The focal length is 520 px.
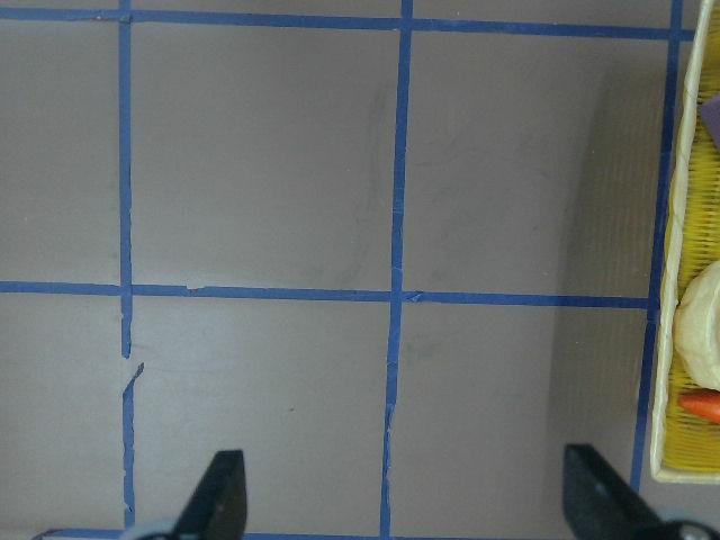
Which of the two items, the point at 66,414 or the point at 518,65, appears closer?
the point at 518,65

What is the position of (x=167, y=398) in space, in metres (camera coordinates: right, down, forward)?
(-0.180, 0.118, 0.483)

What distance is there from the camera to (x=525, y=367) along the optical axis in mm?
483

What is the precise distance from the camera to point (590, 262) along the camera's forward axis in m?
0.473

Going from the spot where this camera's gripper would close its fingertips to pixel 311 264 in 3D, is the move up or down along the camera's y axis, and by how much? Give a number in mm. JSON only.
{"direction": "up", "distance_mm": 64}

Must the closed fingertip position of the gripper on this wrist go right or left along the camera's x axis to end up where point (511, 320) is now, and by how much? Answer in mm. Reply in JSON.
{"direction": "right", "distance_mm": 125}

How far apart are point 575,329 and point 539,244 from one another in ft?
0.281

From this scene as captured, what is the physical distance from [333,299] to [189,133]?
0.194 m

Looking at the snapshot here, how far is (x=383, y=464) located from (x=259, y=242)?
0.237 meters

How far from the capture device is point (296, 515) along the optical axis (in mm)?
497

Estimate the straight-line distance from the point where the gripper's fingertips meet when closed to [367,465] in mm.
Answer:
354

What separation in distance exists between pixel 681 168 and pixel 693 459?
26.7cm

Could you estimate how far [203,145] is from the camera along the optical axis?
458 millimetres

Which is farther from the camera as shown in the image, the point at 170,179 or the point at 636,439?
the point at 636,439

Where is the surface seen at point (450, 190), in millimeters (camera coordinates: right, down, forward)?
(79, -72, 465)

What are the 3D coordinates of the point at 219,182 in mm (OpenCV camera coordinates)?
(-125, -79, 462)

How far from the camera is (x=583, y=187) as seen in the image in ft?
1.529

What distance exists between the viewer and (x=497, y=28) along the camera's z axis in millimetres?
449

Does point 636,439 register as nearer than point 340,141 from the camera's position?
No

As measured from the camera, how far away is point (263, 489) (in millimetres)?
494

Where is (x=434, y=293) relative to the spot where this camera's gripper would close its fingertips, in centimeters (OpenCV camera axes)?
(5.5, -3.8, 31.4)

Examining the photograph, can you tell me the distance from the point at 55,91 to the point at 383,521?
49.1 cm

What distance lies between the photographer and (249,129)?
45.7 centimetres

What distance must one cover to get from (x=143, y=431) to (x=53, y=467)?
0.306 feet

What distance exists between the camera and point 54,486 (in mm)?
491
